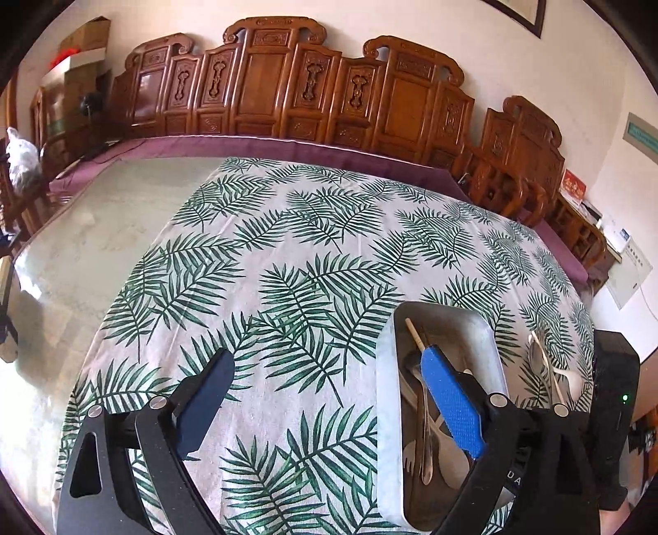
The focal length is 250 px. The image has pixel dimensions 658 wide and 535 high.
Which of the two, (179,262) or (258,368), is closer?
(258,368)

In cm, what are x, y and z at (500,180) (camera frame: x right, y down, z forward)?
(66.1, -38.4, 75.5)

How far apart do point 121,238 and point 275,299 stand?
0.284 m

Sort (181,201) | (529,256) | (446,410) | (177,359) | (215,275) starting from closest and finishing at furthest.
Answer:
(446,410)
(177,359)
(215,275)
(181,201)
(529,256)

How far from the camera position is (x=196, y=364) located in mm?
209

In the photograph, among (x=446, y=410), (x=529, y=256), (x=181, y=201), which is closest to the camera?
(x=446, y=410)

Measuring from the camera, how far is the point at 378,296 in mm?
312

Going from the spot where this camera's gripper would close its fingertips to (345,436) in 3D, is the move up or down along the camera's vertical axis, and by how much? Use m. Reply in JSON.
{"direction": "down", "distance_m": 0.101}

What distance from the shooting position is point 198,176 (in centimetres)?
45.9

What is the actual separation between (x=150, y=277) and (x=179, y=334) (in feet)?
0.331

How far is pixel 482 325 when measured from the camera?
0.240m

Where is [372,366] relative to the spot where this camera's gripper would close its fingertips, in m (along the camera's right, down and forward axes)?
(0.045, 0.052, 0.113)

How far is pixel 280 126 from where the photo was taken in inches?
40.71

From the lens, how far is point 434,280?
35.3cm

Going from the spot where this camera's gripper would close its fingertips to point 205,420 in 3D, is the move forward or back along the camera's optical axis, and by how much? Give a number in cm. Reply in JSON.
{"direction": "back", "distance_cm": 5.0}

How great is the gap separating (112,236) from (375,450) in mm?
469

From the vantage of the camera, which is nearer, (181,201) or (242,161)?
(181,201)

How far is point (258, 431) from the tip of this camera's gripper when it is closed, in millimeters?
121

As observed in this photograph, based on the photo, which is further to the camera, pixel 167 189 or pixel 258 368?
pixel 167 189

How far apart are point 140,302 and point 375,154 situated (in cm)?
115.5

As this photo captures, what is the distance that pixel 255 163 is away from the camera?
526 mm

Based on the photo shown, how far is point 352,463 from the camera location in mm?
173

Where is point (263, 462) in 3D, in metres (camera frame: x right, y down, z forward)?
(-0.053, 0.148, 0.162)

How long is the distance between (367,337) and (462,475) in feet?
0.606

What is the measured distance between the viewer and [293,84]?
0.920 m

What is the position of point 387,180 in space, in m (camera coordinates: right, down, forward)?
(0.142, -0.242, 0.570)

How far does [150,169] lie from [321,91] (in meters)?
0.869
